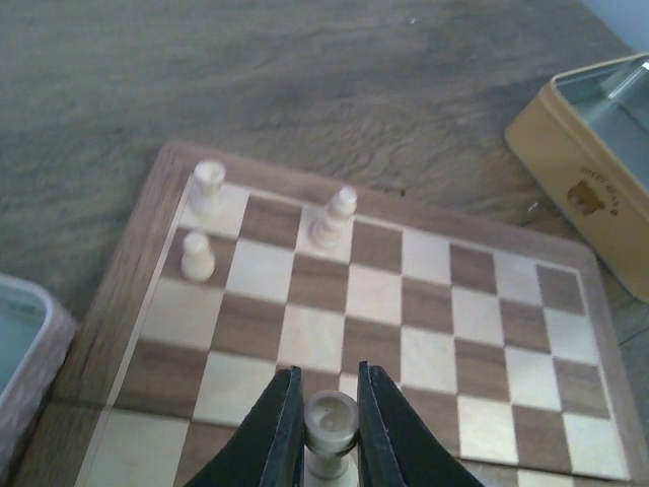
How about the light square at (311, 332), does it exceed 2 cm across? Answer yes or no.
yes

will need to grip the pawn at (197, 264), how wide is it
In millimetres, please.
It measures about 15 mm.

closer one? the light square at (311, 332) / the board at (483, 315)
Closer: the light square

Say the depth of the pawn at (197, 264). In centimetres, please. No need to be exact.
The pawn at (197, 264) sits about 18 cm away.

